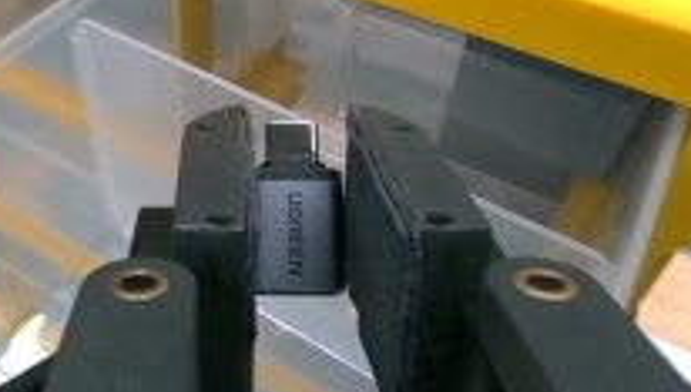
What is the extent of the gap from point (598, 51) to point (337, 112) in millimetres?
74

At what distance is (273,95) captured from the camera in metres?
0.201

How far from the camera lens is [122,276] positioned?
0.231 feet

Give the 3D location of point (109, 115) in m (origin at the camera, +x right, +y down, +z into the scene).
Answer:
(-0.055, -0.019, 0.164)

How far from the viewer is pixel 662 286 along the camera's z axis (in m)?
0.527

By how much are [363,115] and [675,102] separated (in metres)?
0.061

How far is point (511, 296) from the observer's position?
2.86 inches

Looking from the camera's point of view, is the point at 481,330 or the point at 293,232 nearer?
the point at 481,330

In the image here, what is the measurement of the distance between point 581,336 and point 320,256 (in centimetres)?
4.4

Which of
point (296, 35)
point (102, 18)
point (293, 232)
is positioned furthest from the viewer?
point (296, 35)

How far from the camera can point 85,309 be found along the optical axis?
0.065 m

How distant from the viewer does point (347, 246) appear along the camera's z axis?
105 mm

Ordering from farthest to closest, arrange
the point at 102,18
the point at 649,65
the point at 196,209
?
1. the point at 102,18
2. the point at 649,65
3. the point at 196,209

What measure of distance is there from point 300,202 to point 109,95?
0.078 meters

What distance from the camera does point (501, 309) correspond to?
0.072m

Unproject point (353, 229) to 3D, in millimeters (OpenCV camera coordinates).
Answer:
(1, 4, 98)

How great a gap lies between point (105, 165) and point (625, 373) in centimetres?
14.3

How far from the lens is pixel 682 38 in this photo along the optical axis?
0.420ft

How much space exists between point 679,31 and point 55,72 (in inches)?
4.80

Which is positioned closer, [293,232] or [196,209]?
[196,209]

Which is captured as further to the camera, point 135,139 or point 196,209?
point 135,139

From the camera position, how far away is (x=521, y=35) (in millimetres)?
140

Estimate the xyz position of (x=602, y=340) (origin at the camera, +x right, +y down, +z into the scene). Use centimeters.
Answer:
(2.1, 1.2, 6.8)
